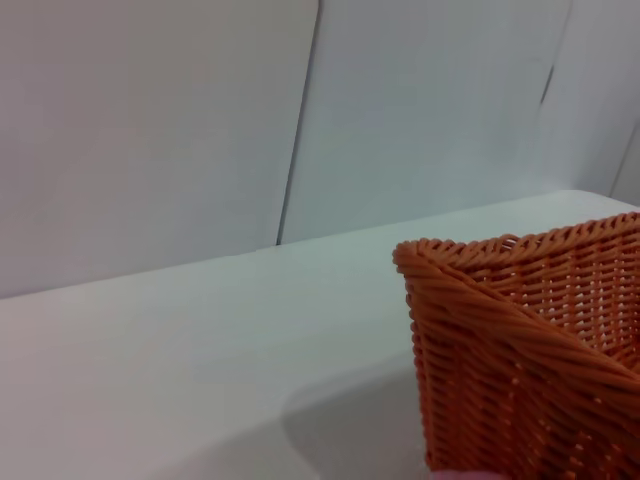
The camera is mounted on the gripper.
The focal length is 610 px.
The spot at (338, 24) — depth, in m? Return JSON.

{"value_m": 0.458}

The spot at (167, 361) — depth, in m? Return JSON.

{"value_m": 0.367}

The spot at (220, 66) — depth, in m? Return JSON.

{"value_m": 0.412}

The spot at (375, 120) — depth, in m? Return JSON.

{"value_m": 0.532}

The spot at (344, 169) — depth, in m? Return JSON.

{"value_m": 0.538}

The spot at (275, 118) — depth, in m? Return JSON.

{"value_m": 0.462}

